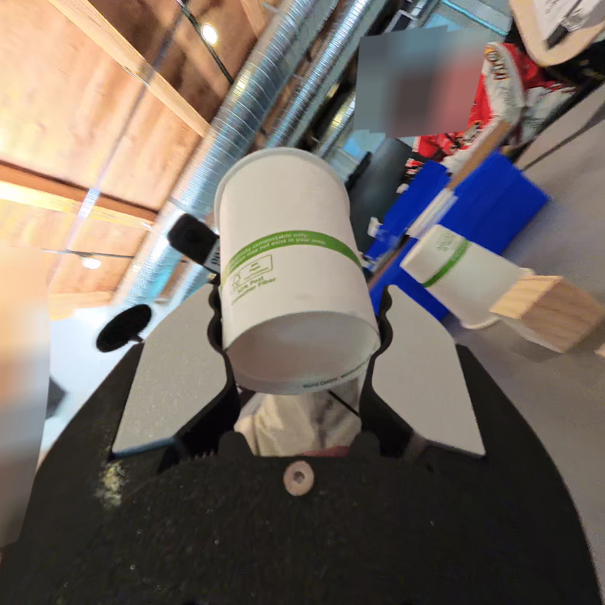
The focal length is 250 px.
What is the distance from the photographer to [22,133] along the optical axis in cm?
186.0

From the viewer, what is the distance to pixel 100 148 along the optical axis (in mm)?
2328

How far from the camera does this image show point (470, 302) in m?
0.28

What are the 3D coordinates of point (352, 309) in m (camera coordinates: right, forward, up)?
(0.017, 0.086, -0.003)

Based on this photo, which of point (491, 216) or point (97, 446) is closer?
point (97, 446)

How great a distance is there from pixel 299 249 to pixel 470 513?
83 mm

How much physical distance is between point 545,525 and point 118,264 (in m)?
4.12

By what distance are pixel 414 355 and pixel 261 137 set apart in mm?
4105

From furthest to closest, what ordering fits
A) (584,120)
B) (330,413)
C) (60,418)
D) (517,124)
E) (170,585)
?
1. (60,418)
2. (517,124)
3. (584,120)
4. (330,413)
5. (170,585)

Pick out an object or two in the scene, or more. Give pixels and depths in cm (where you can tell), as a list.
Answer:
- wooden cube [550, 314]: 17.4 cm
- green band [290, 242]

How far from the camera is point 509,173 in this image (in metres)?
0.35

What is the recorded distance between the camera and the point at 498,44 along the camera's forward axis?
3.105 feet

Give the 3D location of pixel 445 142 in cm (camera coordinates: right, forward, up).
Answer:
(72.0, 128.2, 80.9)

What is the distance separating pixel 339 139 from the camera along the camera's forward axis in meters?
4.73

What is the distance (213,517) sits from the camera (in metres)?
0.04

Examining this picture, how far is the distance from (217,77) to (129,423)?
12.585 ft

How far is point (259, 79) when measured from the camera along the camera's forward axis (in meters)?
2.52

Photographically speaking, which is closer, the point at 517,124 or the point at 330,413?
the point at 330,413
